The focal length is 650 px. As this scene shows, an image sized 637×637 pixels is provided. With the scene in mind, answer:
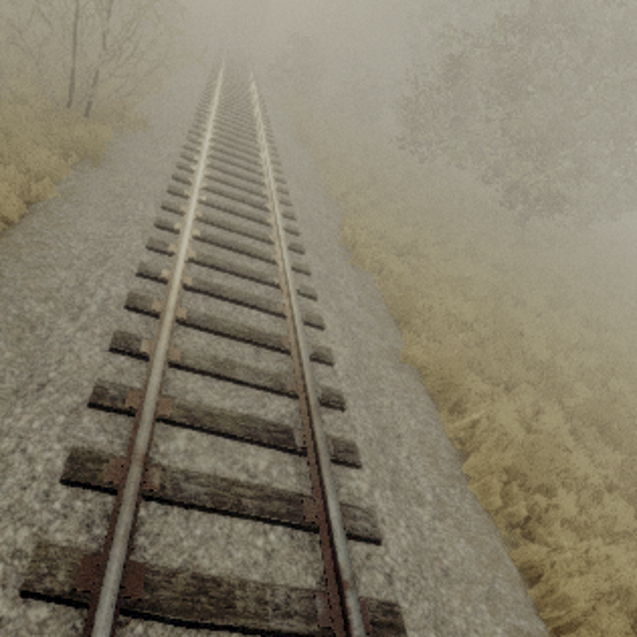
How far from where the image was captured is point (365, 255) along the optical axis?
41.0ft

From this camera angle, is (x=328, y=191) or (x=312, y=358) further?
(x=328, y=191)

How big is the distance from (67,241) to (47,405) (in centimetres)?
390

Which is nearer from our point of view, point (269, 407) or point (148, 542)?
point (148, 542)

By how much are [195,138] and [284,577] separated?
45.1 ft

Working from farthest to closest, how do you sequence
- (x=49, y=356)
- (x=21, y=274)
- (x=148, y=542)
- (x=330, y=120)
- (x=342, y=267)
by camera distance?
(x=330, y=120) > (x=342, y=267) > (x=21, y=274) > (x=49, y=356) > (x=148, y=542)

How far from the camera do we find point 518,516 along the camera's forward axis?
7.16 meters

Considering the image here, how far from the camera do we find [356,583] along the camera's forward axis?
4657 millimetres

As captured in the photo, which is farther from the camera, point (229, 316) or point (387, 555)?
point (229, 316)

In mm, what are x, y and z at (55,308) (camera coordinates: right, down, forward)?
(-2796, -82, 7013)

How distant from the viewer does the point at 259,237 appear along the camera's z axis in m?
11.2

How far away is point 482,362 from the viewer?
10.6 metres

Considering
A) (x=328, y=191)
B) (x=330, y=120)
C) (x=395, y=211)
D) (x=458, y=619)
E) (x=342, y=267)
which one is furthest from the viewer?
(x=330, y=120)

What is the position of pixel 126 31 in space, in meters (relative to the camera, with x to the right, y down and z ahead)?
(-4.16, -6.18, 14.73)

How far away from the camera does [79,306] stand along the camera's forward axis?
23.2 feet

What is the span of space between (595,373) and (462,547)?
867 cm

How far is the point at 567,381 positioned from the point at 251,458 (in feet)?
24.2

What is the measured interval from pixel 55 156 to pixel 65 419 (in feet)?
24.8

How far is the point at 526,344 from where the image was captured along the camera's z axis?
40.1 ft

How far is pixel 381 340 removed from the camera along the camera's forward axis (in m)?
9.56
